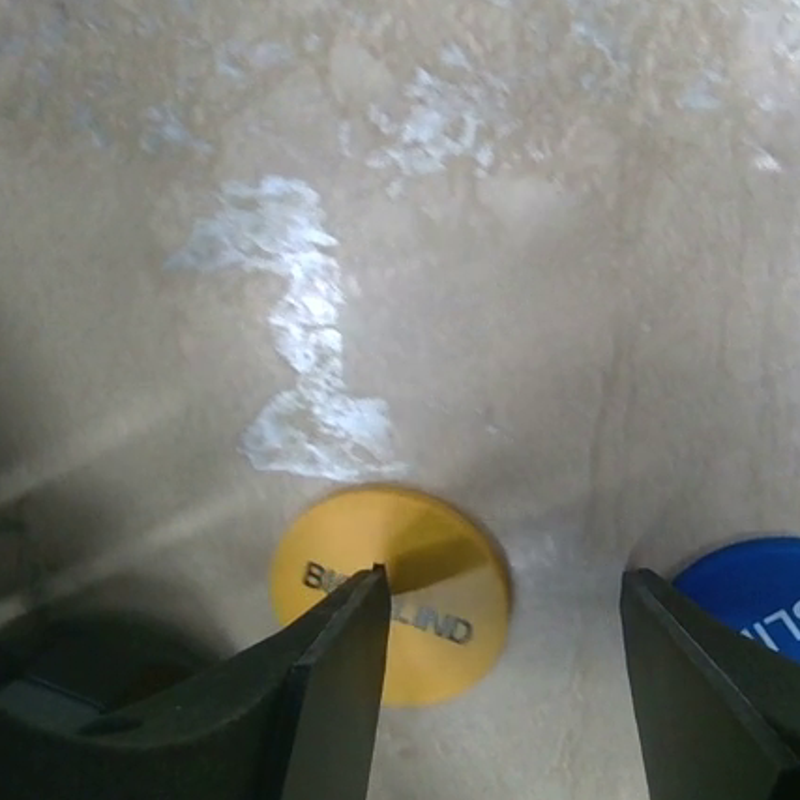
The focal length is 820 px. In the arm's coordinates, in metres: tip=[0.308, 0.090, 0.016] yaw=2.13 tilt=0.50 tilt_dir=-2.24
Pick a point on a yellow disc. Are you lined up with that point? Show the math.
Yellow disc: pixel (379, 525)
Spot straight below the gripper: (514, 556)
Error right in the image ≈ -0.026 m
Error up in the image ≈ 0.006 m
Image right, in the arm's axes = (cos(yaw), sin(yaw)) = (cos(2.13), sin(2.13)) = (-0.531, 0.848)
Image up, in the arm's axes = (-sin(yaw), cos(yaw)) = (-0.848, -0.531)
Move = error right * image right + error up * image up = -0.026 * (-0.531, 0.848) + 0.006 * (-0.848, -0.531) = (0.009, -0.025) m
Target = tip + move = (0.308, 0.090) + (0.009, -0.025) = (0.317, 0.065) m
Distance to move = sqrt(0.009^2 + (-0.025)^2) = 0.027 m
Lined up (within 0.02 m)? 0.027 >= 0.02, so no
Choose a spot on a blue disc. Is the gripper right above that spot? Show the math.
Blue disc: pixel (793, 591)
Spot straight below the gripper: (514, 556)
Error right in the image ≈ 0.051 m
Error up in the image ≈ -0.001 m
Image right, in the arm's axes = (cos(yaw), sin(yaw)) = (cos(2.13), sin(2.13)) = (-0.531, 0.848)
Image up, in the arm's axes = (-sin(yaw), cos(yaw)) = (-0.848, -0.531)
Move = error right * image right + error up * image up = 0.051 * (-0.531, 0.848) + (-0.001) * (-0.848, -0.531) = (-0.026, 0.044) m
Target = tip + move = (0.308, 0.090) + (-0.026, 0.044) = (0.282, 0.134) m
Distance to move = sqrt((-0.026)^2 + 0.044^2) = 0.051 m
Lined up (within 0.02 m)? 0.051 >= 0.02, so no
